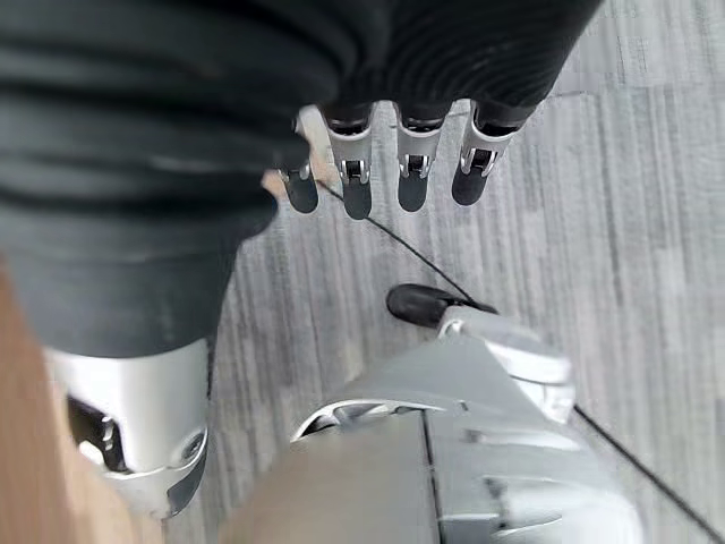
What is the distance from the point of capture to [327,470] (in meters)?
0.113

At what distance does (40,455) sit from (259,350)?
405 mm

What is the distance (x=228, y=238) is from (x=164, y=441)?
0.059 metres

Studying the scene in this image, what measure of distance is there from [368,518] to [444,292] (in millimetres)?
540

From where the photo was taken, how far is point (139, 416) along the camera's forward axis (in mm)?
82

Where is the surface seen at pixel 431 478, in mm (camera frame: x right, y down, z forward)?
(25, 56, 106)

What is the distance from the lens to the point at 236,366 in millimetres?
660

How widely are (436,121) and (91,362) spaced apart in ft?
0.421

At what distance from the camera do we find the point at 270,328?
25.64 inches

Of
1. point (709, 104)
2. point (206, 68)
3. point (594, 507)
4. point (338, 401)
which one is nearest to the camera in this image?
point (206, 68)

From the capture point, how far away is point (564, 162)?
22.71 inches

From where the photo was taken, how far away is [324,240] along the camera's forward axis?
0.634 metres

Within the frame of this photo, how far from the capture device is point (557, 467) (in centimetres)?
11.4

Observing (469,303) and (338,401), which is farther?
(469,303)

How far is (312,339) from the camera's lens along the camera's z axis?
64.2 centimetres

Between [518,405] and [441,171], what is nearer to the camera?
[518,405]

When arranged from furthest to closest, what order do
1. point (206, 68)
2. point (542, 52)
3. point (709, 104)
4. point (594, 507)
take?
1. point (709, 104)
2. point (594, 507)
3. point (542, 52)
4. point (206, 68)

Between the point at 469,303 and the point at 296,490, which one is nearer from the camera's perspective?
the point at 296,490

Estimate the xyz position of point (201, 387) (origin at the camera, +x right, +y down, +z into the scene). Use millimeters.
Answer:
(-37, 25, 92)

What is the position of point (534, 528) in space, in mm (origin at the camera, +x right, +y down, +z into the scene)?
(51, 65, 97)

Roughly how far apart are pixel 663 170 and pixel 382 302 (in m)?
0.483

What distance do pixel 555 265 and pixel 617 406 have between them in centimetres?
24.5

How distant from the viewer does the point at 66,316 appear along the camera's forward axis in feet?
0.206
